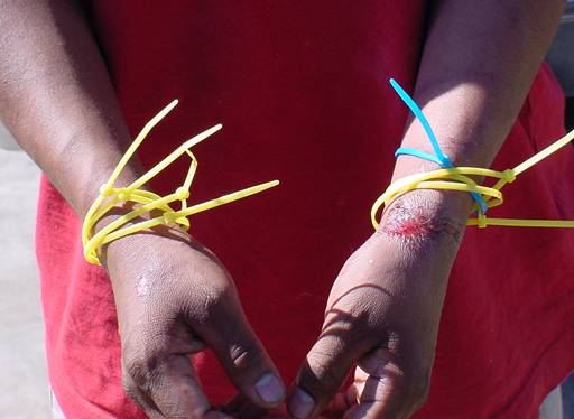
Question: What distance is the blue zip tie located at [433, 140] from the camera at in cm?
Answer: 89.8cm.

Question: Estimate depth: point [196, 63]. I need it in cm.
Answer: 98.9cm.

Question: Camera distance of point [286, 122] in cm?
Answer: 99.1cm.

Question: Depth reading at point [499, 307] in cm?
Answer: 107.2cm.

Question: Compute the depth of point [165, 44] in camera coordinates. I need it in cm.
Answer: 98.3cm.

